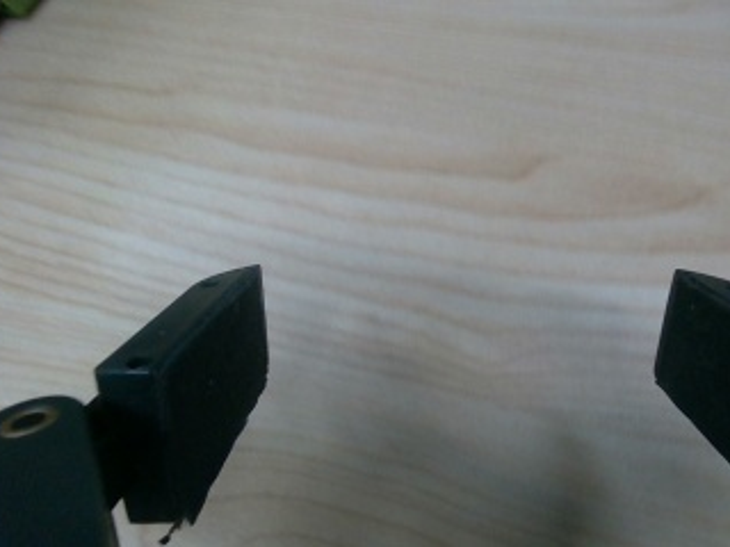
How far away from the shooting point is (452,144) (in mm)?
164

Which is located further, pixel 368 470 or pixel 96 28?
pixel 96 28

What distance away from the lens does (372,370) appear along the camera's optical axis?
12.8 centimetres

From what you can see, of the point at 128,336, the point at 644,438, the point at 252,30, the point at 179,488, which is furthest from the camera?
the point at 252,30

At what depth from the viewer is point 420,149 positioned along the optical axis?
164 mm

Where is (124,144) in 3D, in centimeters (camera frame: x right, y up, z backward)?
(-8.0, 4.3, -17.4)

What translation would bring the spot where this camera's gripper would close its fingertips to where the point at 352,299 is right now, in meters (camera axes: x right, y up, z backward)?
(-0.023, -0.001, -0.027)

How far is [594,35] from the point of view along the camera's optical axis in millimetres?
187

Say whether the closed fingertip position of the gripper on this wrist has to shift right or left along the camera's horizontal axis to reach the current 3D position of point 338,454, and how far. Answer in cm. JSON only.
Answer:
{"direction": "left", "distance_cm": 2.6}

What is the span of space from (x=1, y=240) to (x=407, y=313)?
12.4cm

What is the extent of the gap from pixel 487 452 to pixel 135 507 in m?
0.08

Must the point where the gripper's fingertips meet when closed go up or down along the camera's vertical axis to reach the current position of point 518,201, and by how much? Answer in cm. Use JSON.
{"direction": "up", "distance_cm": 2.9}

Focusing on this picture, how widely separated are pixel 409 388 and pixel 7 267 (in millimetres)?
121

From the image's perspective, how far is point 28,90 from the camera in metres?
0.19

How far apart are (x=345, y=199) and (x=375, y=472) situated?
8.1 centimetres

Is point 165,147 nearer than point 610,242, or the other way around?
point 610,242

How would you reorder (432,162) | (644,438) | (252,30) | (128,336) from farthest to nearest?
(252,30) → (432,162) → (128,336) → (644,438)

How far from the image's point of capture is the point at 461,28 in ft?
0.64

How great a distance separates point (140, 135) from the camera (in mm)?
176

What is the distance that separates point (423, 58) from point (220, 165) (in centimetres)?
8.6

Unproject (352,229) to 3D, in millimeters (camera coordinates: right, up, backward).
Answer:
(-3, 13, -150)

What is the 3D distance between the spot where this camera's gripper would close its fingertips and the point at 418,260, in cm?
3.3

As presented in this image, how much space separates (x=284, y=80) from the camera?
0.608ft

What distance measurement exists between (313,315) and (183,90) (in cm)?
10.6

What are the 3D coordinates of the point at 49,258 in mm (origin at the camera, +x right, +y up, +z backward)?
(-92, 4, -153)

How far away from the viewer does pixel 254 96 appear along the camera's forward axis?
0.18 metres

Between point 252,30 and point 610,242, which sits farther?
point 252,30
